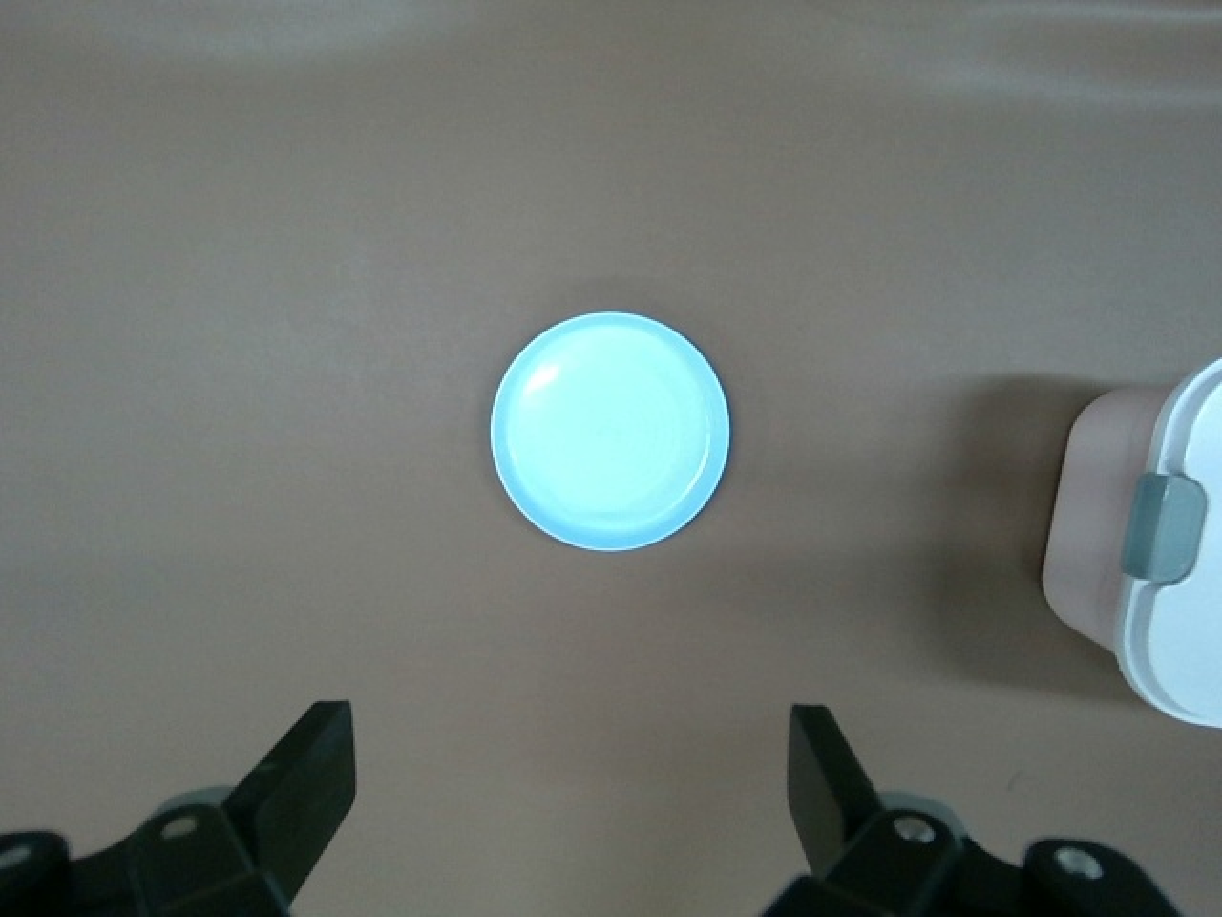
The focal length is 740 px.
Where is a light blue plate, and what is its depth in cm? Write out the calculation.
Location: (608, 409)
Endpoints: (491, 430), (728, 430)
Apparent size = 728 - 491 = 237 px
Real size ≈ 18.5 cm
Distance = focal length * real size / apparent size = 740 * 18.5 / 237 = 57.8 cm
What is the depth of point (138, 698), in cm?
61.6
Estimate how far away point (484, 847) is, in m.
0.627
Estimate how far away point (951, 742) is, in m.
0.618
